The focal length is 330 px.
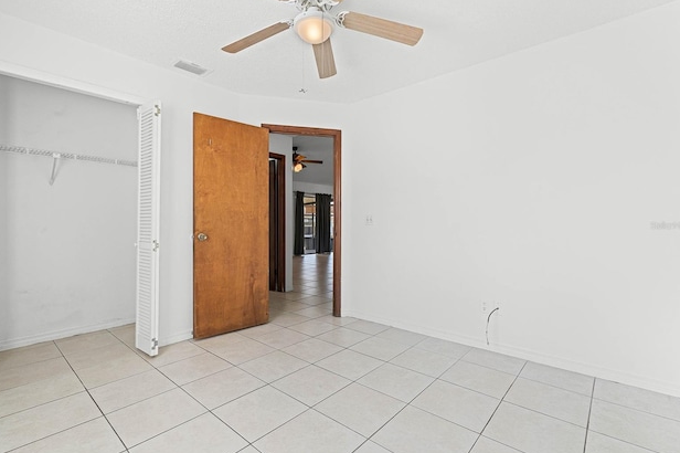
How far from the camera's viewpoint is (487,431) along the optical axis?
5.84 ft

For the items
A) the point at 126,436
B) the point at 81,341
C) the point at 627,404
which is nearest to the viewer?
the point at 126,436

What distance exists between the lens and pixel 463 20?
232 centimetres

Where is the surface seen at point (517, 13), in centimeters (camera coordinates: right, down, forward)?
(120, -144, 226)

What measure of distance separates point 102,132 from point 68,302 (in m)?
1.77

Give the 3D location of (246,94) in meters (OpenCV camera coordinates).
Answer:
(-1.03, -1.45, 3.63)

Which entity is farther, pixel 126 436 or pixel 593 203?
pixel 593 203

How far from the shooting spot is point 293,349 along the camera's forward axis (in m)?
2.90

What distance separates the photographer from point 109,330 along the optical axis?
341cm

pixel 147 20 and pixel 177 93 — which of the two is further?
pixel 177 93

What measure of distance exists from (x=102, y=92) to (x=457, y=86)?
10.1 feet

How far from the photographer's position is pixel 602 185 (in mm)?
2430

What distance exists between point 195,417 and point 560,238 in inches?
111

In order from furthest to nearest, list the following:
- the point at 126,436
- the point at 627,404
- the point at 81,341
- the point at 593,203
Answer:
the point at 81,341 → the point at 593,203 → the point at 627,404 → the point at 126,436

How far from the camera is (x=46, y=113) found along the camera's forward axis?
3.10 meters

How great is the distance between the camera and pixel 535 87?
270 centimetres

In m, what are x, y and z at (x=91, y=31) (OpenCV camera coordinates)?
(-1.84, -1.44, 2.43)

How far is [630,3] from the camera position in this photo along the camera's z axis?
218 centimetres

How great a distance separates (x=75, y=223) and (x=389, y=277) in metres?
3.28

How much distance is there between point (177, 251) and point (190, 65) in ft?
5.59

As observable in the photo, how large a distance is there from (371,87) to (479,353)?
278 cm

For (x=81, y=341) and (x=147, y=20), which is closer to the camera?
(x=147, y=20)

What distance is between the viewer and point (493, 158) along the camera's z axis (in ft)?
9.57
